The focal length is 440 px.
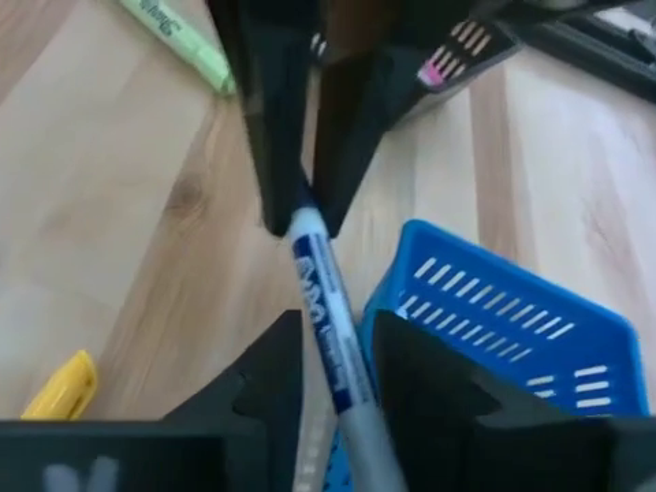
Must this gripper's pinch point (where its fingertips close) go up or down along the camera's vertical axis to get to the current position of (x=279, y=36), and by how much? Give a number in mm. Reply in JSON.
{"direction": "up", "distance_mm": 69}

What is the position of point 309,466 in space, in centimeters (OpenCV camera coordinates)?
(-0.8, 8.7, 17.4)

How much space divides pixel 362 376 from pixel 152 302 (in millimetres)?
117

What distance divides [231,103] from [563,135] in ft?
0.889

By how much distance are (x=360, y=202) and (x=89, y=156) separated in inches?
5.52

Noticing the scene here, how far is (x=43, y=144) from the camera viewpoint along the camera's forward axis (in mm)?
195

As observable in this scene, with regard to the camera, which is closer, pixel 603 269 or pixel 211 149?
pixel 211 149

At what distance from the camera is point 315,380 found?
19.2 centimetres

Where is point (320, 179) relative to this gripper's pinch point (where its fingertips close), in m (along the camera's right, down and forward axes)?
(-0.005, -0.039, 0.022)

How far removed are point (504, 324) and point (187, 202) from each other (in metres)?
0.159

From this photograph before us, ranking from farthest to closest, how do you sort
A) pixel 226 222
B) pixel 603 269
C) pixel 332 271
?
pixel 603 269
pixel 226 222
pixel 332 271

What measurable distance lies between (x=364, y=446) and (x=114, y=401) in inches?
4.47

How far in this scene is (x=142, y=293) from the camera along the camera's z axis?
0.181 meters

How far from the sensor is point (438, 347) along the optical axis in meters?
0.083

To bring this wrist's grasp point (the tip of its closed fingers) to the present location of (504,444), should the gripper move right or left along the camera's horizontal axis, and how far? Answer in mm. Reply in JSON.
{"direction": "right", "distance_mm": 18}

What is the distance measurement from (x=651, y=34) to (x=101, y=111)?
566 millimetres

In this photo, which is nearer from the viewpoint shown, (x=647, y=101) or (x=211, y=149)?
(x=211, y=149)

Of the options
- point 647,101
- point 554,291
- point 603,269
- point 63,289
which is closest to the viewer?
point 63,289

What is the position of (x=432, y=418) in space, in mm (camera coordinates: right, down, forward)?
(16, 27, 71)

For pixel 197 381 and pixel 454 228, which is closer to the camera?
pixel 197 381

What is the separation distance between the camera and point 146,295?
0.593 feet

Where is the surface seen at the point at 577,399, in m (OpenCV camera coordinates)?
(0.110, 0.068, 0.203)

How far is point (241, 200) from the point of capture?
22.2cm

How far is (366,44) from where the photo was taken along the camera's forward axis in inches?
4.66

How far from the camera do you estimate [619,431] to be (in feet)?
0.121

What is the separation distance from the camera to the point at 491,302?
20.1 cm

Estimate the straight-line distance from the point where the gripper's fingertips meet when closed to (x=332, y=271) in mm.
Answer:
14
